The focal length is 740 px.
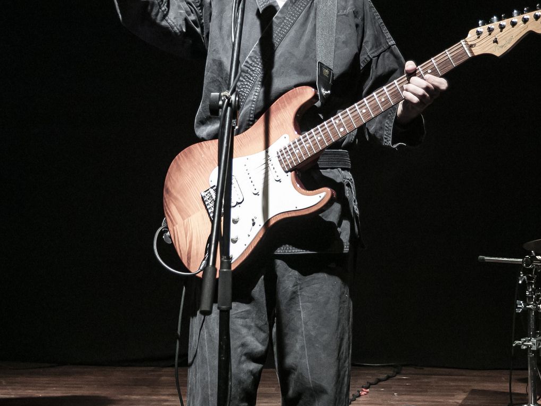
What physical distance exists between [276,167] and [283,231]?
0.16 metres

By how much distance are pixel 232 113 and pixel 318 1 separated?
1.98 feet

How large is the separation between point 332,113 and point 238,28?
0.49 m

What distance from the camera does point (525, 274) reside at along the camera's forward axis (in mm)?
3276

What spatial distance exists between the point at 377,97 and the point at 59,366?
171 inches

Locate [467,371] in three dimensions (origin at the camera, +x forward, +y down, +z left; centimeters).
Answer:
(517, 118, -139)

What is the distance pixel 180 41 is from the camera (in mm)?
2042

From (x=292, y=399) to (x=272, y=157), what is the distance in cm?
60

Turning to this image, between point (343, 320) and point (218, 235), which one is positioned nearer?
point (218, 235)

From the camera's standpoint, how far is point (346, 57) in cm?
194

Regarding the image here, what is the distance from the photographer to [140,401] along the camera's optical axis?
4.34 meters

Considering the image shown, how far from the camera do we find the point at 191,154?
191cm

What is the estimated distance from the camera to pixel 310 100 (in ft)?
6.02

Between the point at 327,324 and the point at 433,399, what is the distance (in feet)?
8.98

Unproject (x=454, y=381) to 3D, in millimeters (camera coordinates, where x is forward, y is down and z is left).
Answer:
(4858, 1172, -1218)

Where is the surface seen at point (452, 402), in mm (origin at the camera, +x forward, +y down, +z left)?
(4222, 1138, -1047)

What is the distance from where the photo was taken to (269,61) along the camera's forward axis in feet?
6.34

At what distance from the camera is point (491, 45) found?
195 cm

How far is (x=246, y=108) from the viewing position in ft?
6.30
